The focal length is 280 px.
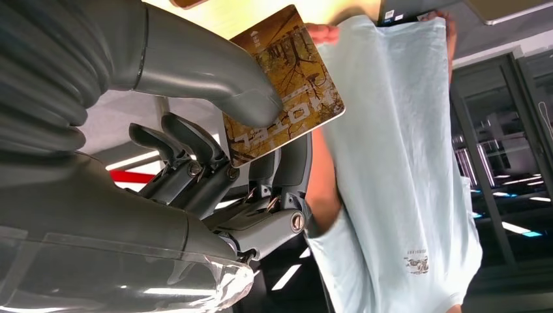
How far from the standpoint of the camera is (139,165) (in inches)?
115.12

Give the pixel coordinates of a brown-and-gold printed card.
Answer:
(287, 78)

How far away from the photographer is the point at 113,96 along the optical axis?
208.9 centimetres

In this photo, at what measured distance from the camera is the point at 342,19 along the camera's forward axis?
0.564 meters

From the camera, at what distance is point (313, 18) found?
54.2cm
